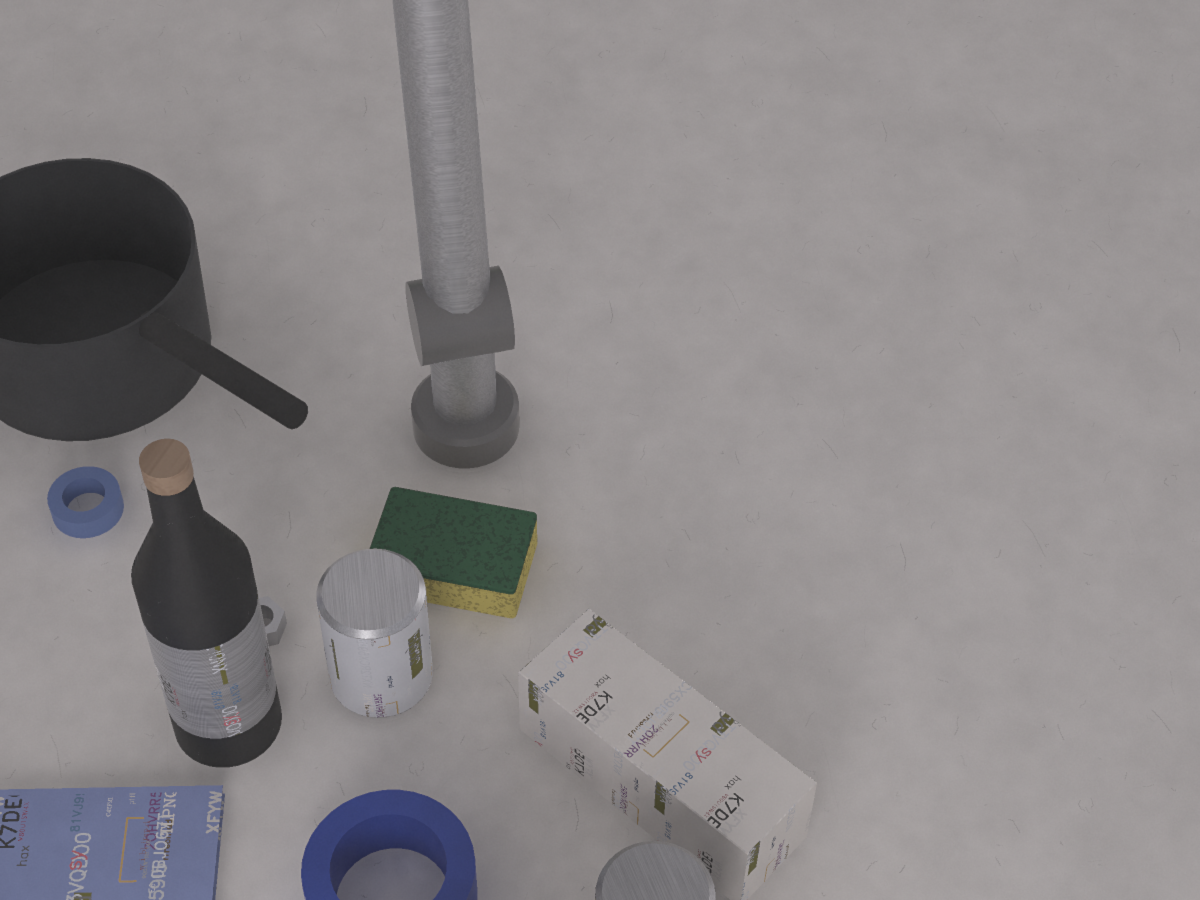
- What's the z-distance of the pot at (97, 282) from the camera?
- Depth: 5.7 ft.
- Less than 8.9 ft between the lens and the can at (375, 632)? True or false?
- true
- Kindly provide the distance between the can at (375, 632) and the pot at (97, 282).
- That's roughly 1.6 ft.
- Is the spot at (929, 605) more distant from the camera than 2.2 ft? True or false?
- true
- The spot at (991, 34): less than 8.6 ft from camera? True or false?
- true
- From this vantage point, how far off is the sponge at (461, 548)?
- Depth: 5.0 ft.
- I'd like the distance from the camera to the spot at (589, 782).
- Depth: 4.7 ft.
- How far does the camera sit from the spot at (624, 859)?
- Roughly 4.2 ft from the viewpoint.
